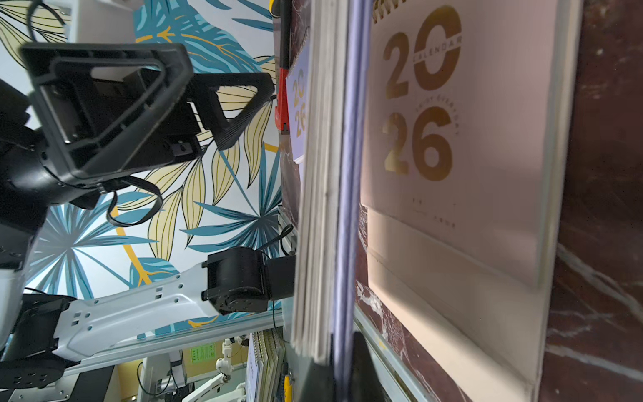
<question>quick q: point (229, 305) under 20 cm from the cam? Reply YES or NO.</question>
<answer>NO</answer>
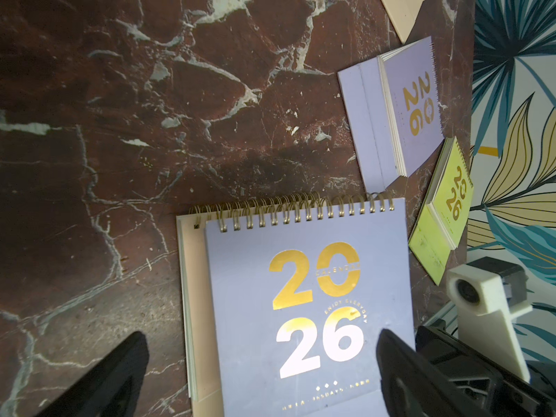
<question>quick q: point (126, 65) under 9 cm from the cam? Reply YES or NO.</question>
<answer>NO</answer>
